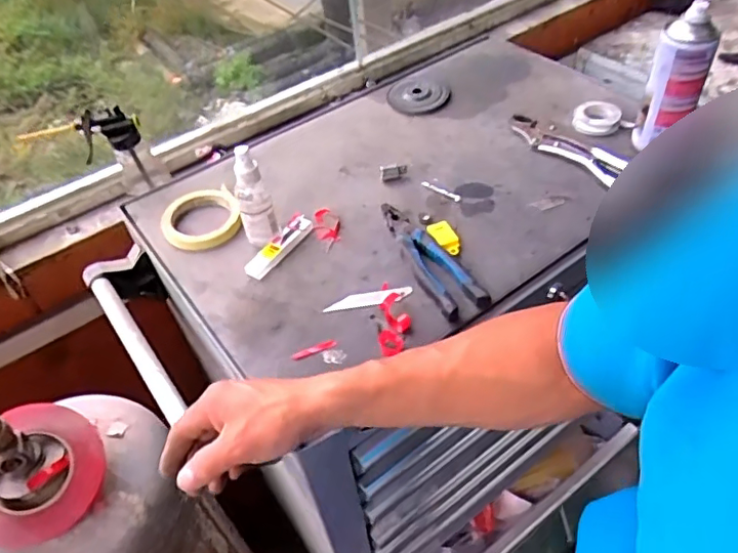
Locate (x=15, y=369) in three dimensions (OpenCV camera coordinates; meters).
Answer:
(-0.532, 0.140, 0.885)

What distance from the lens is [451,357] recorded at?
465 mm

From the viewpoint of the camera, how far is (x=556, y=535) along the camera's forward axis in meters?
1.347

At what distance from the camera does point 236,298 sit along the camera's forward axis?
669 millimetres

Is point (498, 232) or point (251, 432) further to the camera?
point (498, 232)

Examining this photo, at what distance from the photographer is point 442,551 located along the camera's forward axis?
3.501 ft

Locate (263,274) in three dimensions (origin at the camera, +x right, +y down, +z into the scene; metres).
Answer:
(-0.123, -0.002, 0.686)

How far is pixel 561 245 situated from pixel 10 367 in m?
0.805

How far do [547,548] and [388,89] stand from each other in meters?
1.081

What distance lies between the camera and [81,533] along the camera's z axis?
1.964 feet

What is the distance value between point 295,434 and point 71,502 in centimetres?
31.7

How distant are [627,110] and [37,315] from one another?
0.892 meters

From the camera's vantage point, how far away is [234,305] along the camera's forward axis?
2.165ft

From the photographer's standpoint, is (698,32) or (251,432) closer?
(251,432)

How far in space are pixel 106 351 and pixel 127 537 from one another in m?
0.376

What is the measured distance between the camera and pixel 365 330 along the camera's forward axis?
62.4cm

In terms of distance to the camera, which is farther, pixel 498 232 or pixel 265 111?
pixel 265 111

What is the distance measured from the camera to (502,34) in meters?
1.125

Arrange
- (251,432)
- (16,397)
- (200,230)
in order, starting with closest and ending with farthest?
(251,432), (200,230), (16,397)

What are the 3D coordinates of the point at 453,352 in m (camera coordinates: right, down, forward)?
(0.068, 0.061, 0.469)

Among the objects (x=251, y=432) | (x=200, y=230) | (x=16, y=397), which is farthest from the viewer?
(x=16, y=397)

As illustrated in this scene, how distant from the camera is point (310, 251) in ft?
2.338

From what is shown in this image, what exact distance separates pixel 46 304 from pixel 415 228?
53.4cm
